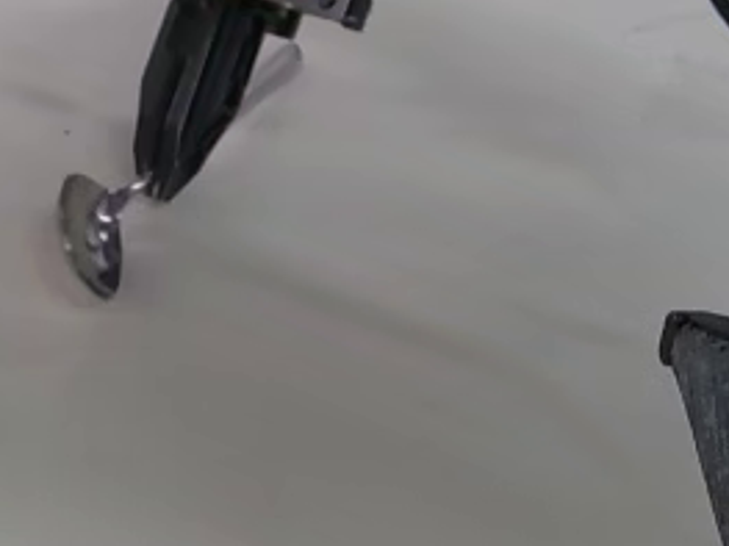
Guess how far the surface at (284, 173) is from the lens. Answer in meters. 0.423 meters
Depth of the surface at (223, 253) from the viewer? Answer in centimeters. 38.8 centimeters
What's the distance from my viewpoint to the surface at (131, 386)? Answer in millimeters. 343 millimeters
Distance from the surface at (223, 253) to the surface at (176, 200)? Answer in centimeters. 3.1 centimeters
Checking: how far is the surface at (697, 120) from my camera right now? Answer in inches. 19.7 inches
